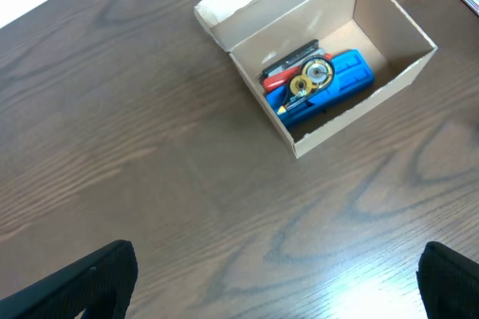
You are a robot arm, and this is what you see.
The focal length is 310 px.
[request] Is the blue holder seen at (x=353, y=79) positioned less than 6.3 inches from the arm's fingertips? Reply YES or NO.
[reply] NO
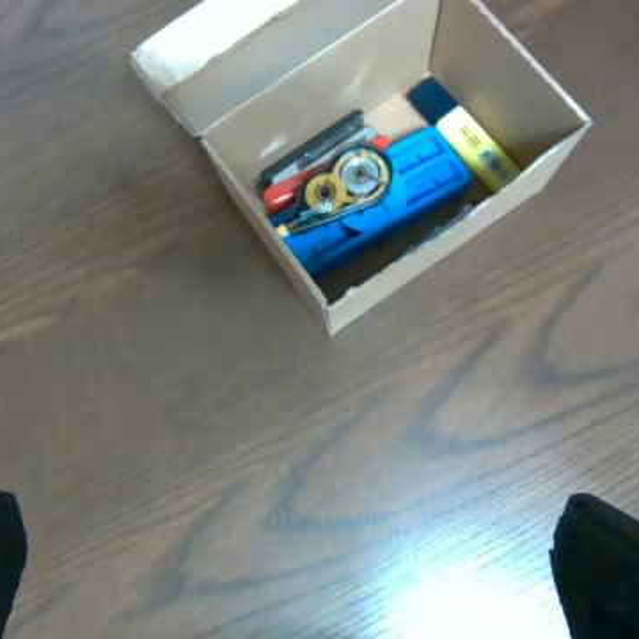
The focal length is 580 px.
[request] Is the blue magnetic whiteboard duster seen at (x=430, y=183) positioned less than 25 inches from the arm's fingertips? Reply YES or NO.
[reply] YES
